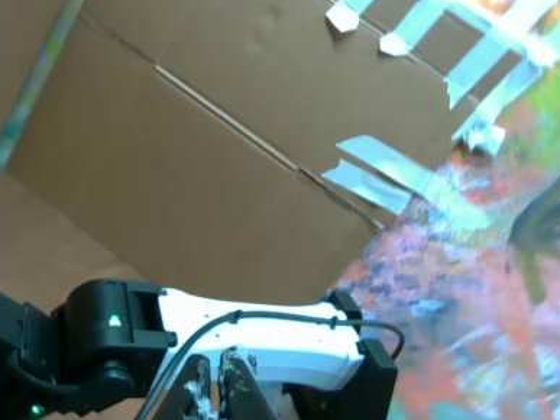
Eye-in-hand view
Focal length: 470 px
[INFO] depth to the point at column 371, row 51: 95.0 centimetres
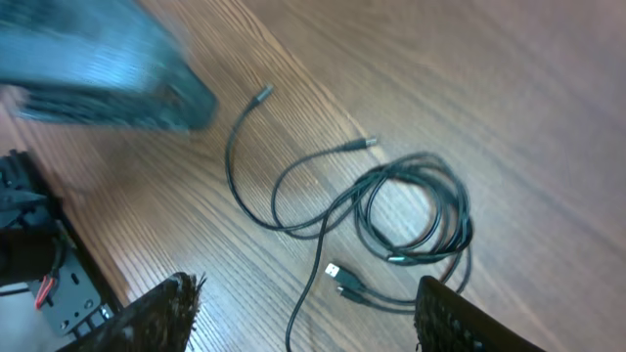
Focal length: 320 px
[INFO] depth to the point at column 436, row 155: 37.0 centimetres
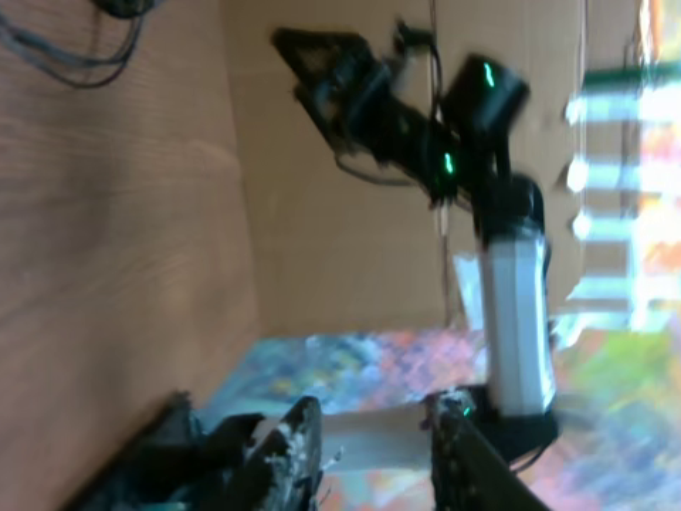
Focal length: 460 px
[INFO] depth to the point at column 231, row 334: 94.0 centimetres
